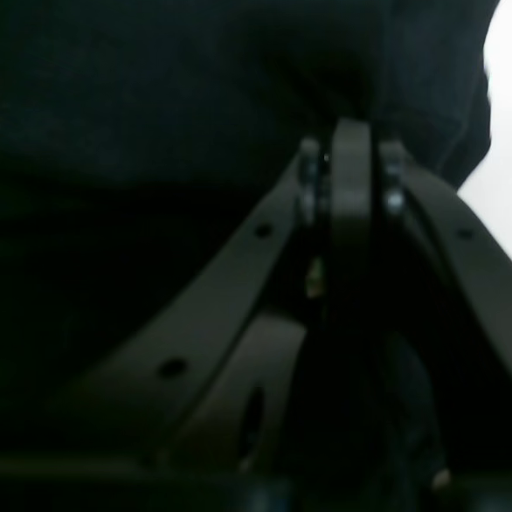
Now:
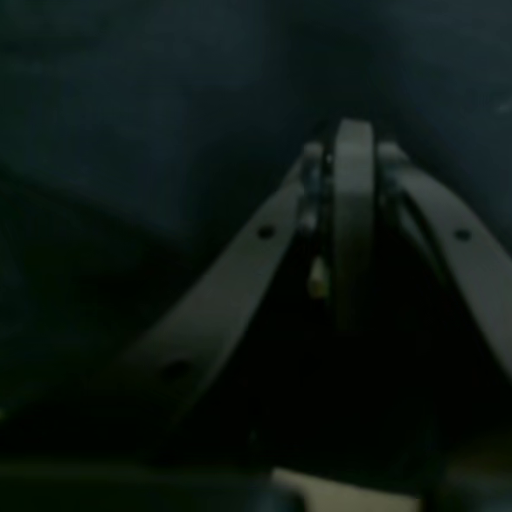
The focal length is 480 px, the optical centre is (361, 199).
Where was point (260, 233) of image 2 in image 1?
on the gripper
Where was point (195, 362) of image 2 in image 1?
on the gripper
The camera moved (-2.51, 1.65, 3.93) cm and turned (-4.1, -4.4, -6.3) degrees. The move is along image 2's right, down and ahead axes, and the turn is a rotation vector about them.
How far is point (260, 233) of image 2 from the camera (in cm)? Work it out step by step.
Same point in image 1: it moves with the camera, so can't triangulate
Depth by eye ≈ 8.7 cm
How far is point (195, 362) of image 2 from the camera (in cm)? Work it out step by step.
Same point in image 1: it moves with the camera, so can't triangulate
Depth by eye ≈ 5.8 cm
